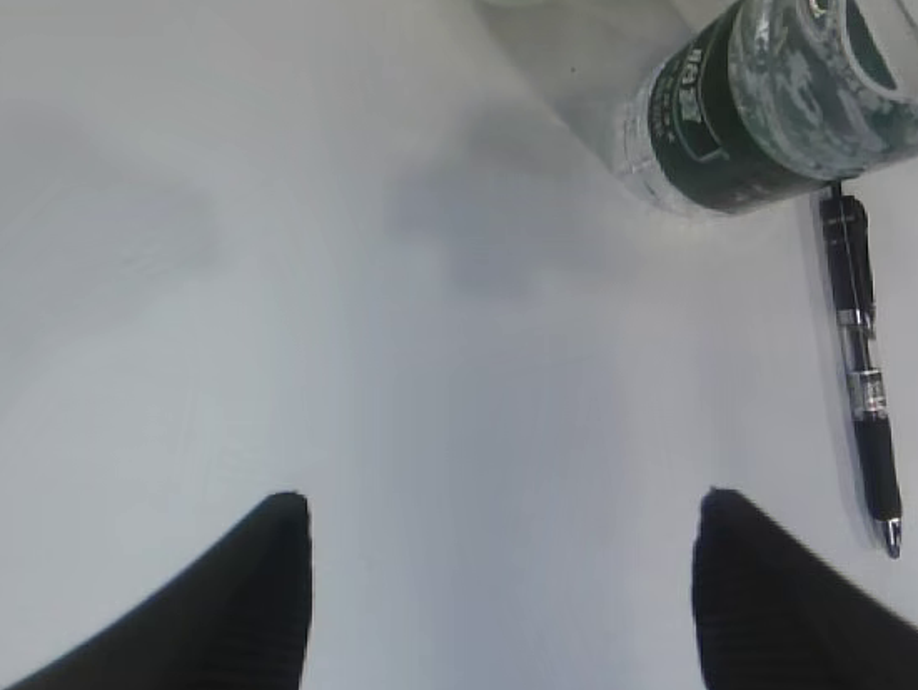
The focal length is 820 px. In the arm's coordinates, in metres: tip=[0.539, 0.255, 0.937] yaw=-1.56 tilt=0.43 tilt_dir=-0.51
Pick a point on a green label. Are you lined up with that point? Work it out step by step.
Green label: pixel (706, 151)
Spot straight below the gripper: (390, 426)
Offset right in the picture ~ 0.086 m
Offset up in the picture ~ 0.087 m
Picture right, in the arm's axes = (cos(yaw), sin(yaw)) = (cos(-1.56), sin(-1.56)) = (0.011, -1.000)
Picture up, in the arm's axes = (-sin(yaw), cos(yaw)) = (1.000, 0.011)
Move = offset right * picture right + offset up * picture up = 0.086 * (0.011, -1.000) + 0.087 * (1.000, 0.011) = (0.088, -0.085) m
New position = tip + move = (0.539, 0.255) + (0.088, -0.085) = (0.627, 0.170) m
Length of the move = sqrt(0.088**2 + (-0.085)**2) = 0.122 m
Lined up (within 0.02 m)? 0.122 >= 0.02, so no
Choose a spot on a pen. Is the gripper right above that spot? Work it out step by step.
Pen: pixel (843, 214)
Spot straight below the gripper: (390, 426)
Offset right in the picture ~ 0.167 m
Offset up in the picture ~ 0.078 m
Picture right, in the arm's axes = (cos(yaw), sin(yaw)) = (cos(-1.56), sin(-1.56)) = (0.011, -1.000)
Picture up, in the arm's axes = (-sin(yaw), cos(yaw)) = (1.000, 0.011)
Move = offset right * picture right + offset up * picture up = 0.167 * (0.011, -1.000) + 0.078 * (1.000, 0.011) = (0.080, -0.166) m
New position = tip + move = (0.539, 0.255) + (0.080, -0.166) = (0.619, 0.089) m
Length of the move = sqrt(0.080**2 + (-0.166)**2) = 0.184 m
Lined up (within 0.02 m)? 0.184 >= 0.02, so no
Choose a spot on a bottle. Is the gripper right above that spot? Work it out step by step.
Bottle: pixel (847, 67)
Spot straight below the gripper: (390, 426)
Offset right in the picture ~ 0.088 m
Offset up in the picture ~ 0.092 m
Picture right, in the arm's axes = (cos(yaw), sin(yaw)) = (cos(-1.56), sin(-1.56)) = (0.011, -1.000)
Picture up, in the arm's axes = (-sin(yaw), cos(yaw)) = (1.000, 0.011)
Move = offset right * picture right + offset up * picture up = 0.088 * (0.011, -1.000) + 0.092 * (1.000, 0.011) = (0.093, -0.087) m
New position = tip + move = (0.539, 0.255) + (0.093, -0.087) = (0.632, 0.168) m
Length of the move = sqrt(0.093**2 + (-0.087)**2) = 0.127 m
Lined up (within 0.02 m)? 0.127 >= 0.02, so no
